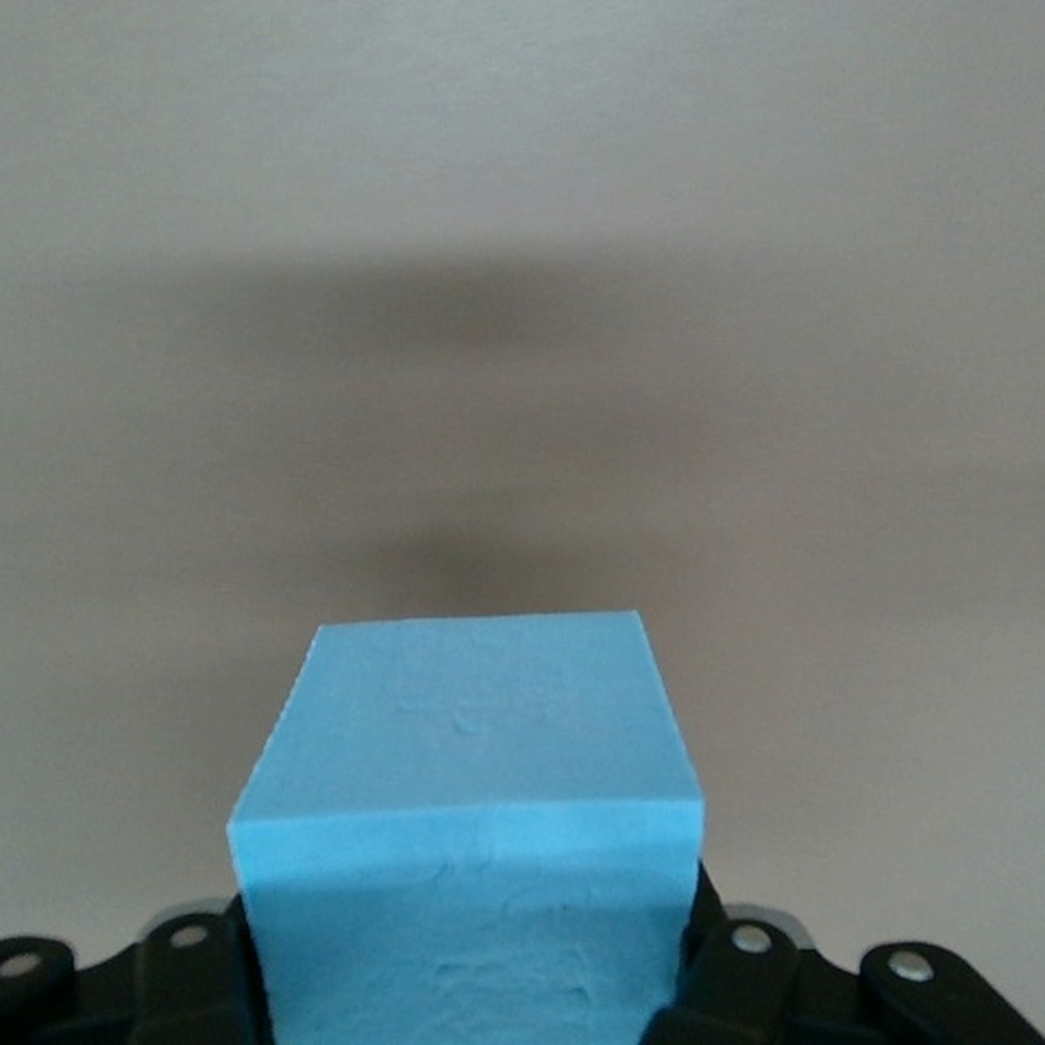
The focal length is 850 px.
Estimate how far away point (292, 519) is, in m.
0.302
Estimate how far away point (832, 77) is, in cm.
25.5
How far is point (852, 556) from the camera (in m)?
0.327
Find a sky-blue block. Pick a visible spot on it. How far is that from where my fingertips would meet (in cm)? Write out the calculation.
Where the fingertips would meet: at (489, 850), depth ≈ 16.4 cm
Sky-blue block: at (464, 828), depth ≈ 10.9 cm
Ahead = object depth − fingertip depth = 10.9 − 16.4 = -5.5 cm
Right of the fingertips ≈ 0.0 cm
Down from the fingertips ≈ -2.4 cm
Distance = √(ahead² + right² + down²) = √((-5.5)² + 0.0² + (-2.4)²) = 6.0 cm
